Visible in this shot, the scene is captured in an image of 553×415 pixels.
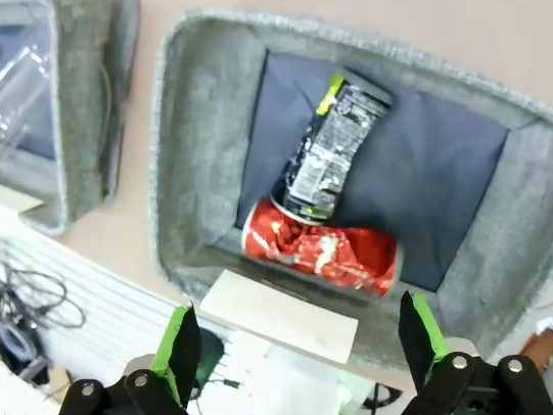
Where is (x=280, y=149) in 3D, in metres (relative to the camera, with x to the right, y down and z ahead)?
(0.003, -0.042, 0.271)

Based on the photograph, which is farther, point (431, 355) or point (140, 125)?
point (140, 125)

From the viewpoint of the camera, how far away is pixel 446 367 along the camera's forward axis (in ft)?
0.311

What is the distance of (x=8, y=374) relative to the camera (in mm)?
886

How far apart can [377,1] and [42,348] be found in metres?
1.105

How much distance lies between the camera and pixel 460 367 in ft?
0.309

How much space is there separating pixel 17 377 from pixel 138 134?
107.3cm

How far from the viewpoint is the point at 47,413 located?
0.878 metres

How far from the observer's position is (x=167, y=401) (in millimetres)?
89

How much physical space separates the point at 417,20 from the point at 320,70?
0.242 feet

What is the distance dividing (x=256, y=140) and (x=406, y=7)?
143 mm

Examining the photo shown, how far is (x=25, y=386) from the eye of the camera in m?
0.879

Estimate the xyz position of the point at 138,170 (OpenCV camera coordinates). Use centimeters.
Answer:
(-12.6, -3.5, 32.5)

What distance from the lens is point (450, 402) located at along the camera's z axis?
3.17 inches

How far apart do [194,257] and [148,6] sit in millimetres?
210

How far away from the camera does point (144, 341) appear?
2.279 feet

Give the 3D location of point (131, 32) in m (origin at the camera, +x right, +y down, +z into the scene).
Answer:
(-0.118, -0.144, 0.266)

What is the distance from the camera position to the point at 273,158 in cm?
27.5

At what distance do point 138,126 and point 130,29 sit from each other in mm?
86
